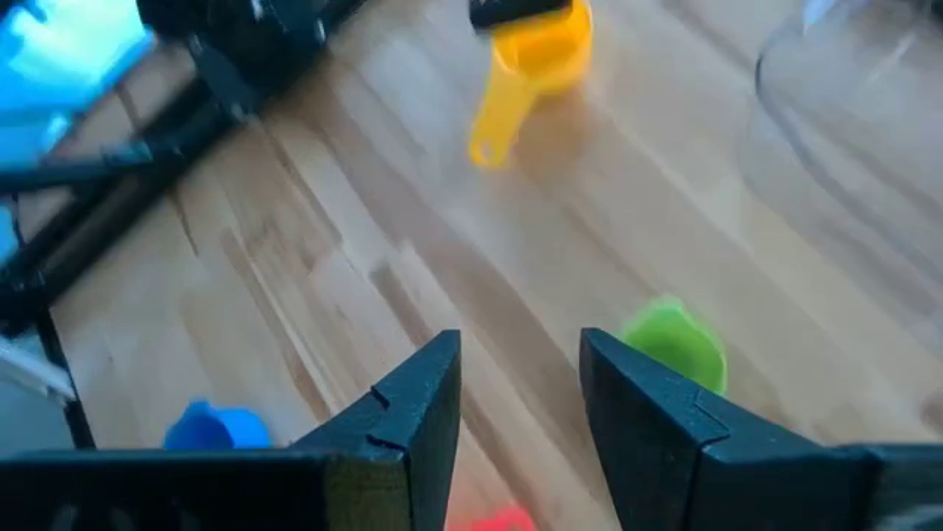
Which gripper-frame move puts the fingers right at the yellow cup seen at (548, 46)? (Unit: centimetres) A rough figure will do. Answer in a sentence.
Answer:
That's 3 centimeters right, 8 centimeters up and 25 centimeters forward.
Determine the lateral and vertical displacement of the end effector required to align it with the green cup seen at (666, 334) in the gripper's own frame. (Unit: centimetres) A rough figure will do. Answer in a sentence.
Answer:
Aligning the claw with the green cup seen at (666, 334) in gripper coordinates takes 10 centimeters right and 9 centimeters down.
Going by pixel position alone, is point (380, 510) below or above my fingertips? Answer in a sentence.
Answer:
Point (380, 510) appears below the fingertips in the picture.
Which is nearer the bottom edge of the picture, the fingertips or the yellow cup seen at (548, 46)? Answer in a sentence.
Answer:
The fingertips are closer to the bottom edge than the yellow cup seen at (548, 46).
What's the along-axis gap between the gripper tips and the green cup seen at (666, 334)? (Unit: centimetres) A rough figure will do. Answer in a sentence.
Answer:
I'd say 17 centimeters.
